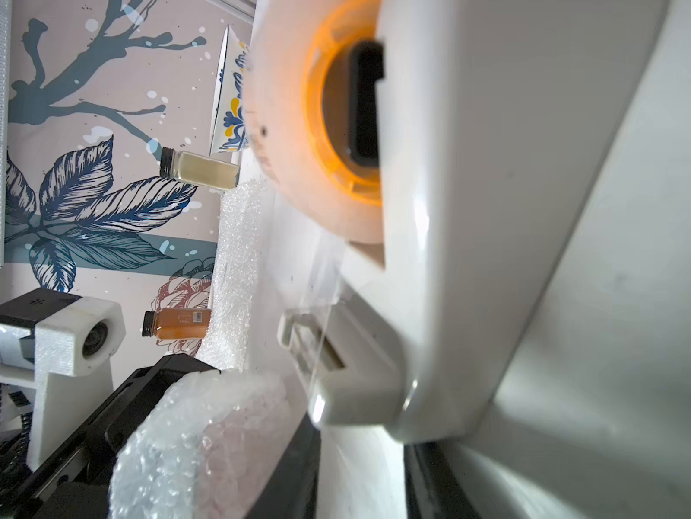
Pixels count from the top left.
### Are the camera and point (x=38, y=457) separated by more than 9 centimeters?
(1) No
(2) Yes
2

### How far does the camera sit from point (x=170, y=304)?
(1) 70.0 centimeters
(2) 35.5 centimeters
1

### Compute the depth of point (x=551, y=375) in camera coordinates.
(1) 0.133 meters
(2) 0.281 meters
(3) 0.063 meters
3

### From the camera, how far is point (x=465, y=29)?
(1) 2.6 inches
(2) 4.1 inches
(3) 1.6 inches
3

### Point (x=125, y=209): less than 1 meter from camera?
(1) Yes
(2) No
1

